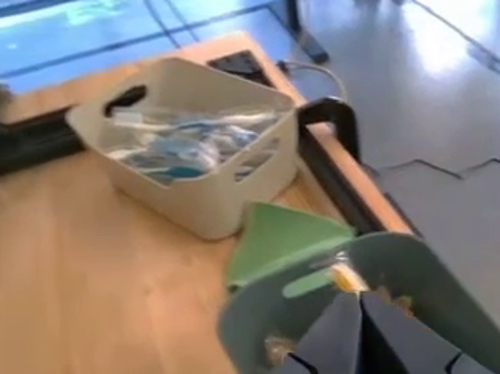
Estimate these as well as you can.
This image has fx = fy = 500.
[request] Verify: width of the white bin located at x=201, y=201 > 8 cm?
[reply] Yes
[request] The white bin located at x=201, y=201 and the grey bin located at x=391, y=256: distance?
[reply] About 17.1 cm
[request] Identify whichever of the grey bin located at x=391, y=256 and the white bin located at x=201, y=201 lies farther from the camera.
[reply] The white bin
